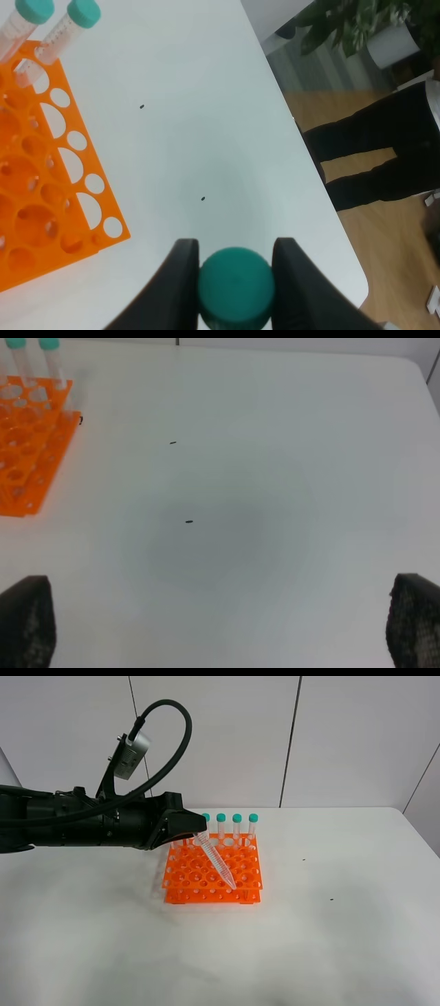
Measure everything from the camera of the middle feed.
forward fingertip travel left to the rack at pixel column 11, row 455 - 337 mm
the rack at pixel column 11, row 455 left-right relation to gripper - left
